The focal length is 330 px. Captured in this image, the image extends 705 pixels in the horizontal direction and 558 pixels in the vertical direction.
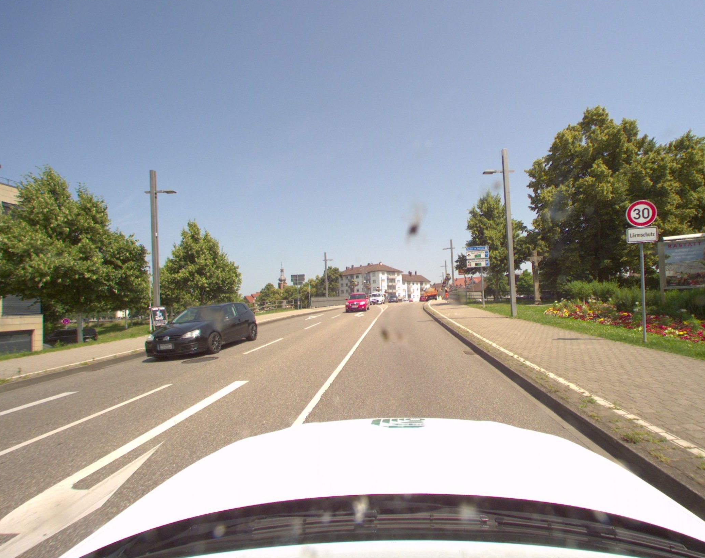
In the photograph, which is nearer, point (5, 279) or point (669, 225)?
point (5, 279)

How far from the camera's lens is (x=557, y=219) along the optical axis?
77.6 feet

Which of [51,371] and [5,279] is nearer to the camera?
[51,371]

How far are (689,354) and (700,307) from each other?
25.0 feet

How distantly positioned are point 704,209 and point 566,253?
11747mm

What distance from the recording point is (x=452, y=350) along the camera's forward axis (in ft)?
27.1

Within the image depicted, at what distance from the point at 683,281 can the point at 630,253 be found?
10643 millimetres

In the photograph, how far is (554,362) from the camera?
5750 millimetres

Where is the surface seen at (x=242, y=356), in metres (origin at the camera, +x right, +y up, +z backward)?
(-2.86, -2.06, -9.16)

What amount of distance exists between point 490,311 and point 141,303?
18773mm

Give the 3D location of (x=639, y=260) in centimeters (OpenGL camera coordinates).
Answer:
(1974, 124, -2034)

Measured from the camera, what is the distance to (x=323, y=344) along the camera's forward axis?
10.5m

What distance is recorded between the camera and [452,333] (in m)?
11.5

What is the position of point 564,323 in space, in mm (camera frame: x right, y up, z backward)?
(7390, -1506, -10535)

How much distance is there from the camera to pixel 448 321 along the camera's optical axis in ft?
47.8

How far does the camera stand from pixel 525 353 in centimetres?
673

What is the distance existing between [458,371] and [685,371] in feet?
11.6

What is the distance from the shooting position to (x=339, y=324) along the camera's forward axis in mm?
16437

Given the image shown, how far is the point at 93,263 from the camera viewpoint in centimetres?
1561

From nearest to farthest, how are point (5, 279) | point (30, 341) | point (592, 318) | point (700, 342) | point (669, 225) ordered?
point (700, 342) < point (592, 318) < point (5, 279) < point (669, 225) < point (30, 341)

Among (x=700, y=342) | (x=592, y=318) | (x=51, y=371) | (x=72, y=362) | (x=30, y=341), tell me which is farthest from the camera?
(x=30, y=341)

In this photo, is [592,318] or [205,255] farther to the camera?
[205,255]

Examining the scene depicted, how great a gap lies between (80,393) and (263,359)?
3.36m
